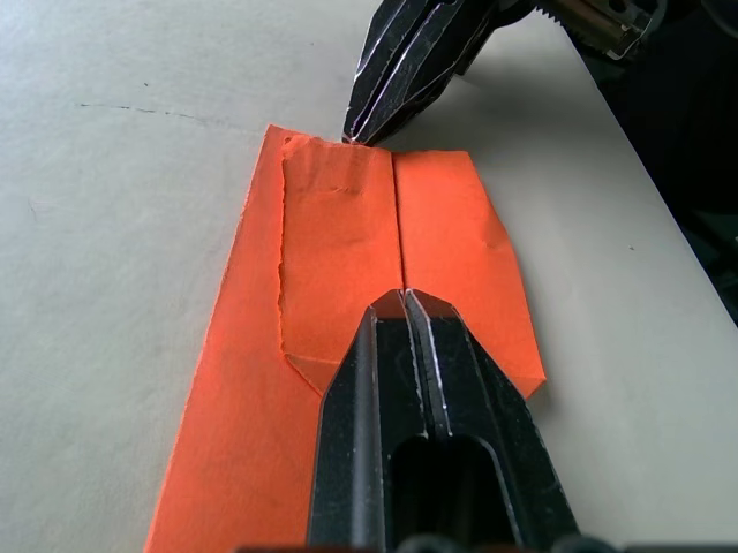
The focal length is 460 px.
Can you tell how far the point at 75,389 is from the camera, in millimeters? I'd estimate 86 millimeters.
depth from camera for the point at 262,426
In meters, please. It's 0.085 meters away.
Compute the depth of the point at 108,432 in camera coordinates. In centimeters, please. About 8.3 centimeters from the camera.
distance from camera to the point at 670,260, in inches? 6.0 inches, roughly.
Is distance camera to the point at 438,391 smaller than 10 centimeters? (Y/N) Y
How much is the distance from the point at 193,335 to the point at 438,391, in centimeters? 5.8 centimeters
